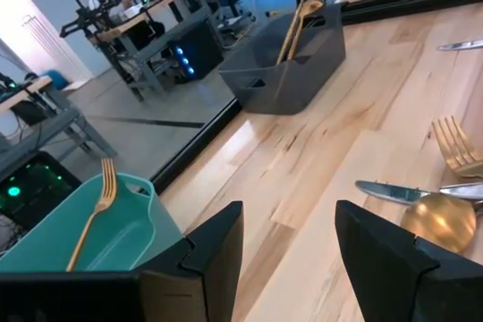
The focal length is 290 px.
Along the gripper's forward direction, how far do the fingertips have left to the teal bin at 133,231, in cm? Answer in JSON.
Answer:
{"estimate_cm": 21.4}
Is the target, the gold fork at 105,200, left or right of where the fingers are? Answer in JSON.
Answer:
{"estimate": "left"}
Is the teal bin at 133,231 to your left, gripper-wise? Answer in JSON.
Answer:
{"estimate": true}
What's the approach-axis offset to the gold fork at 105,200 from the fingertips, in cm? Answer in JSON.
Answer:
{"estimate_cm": 19.2}
